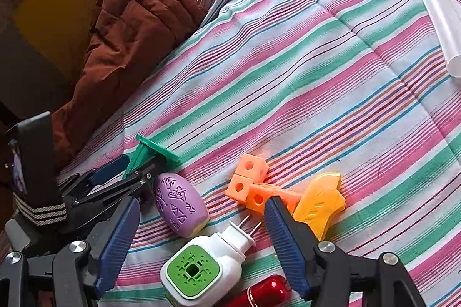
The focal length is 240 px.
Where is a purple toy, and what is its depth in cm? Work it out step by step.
Position in the image: (182, 208)
Endpoints: (161, 216), (196, 190)
Size in the image = √((196 - 161)² + (216 - 190)²) = 44 px
Real size ≈ 4.1 cm
Depth = focal length × real size / size in the image = 240 × 4.1 / 44 = 22.4 cm
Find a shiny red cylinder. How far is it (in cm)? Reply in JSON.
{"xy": [267, 294], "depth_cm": 13.0}
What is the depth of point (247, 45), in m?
0.268
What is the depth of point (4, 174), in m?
1.071
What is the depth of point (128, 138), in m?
0.332
